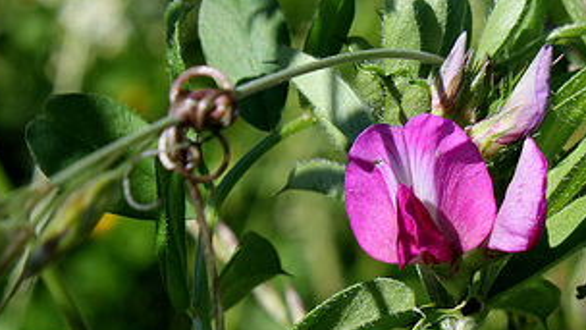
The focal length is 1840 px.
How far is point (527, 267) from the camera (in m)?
0.168
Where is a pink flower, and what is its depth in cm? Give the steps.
Pixel: (438, 195)
Opposite edges: (346, 182), (546, 209)
Apparent size = √((546 - 346)² + (209 - 182)²) = 202 px
Physical size ≈ 1.7 cm
Depth = focal length · physical size / apparent size = 1840 · 1.7 / 202 = 15.5 cm
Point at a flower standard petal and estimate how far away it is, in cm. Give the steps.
Pixel: (452, 180)
Opposite edges: (423, 114), (477, 247)
Apparent size = √((477 - 423)² + (247 - 114)²) = 144 px
Physical size ≈ 1.2 cm
Depth = focal length · physical size / apparent size = 1840 · 1.2 / 144 = 15.3 cm
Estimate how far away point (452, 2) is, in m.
0.174
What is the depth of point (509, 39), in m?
0.171
